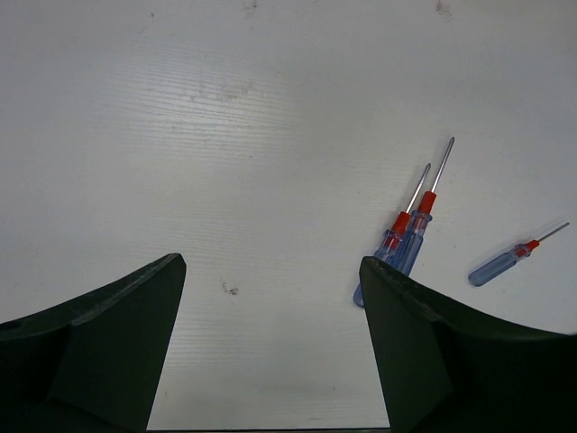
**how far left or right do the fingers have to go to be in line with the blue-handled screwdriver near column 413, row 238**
Right 132 mm.

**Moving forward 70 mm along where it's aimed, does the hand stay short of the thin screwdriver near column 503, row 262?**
Yes.

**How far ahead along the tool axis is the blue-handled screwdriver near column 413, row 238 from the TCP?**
127 mm.

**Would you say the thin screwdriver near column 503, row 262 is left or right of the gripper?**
Right.

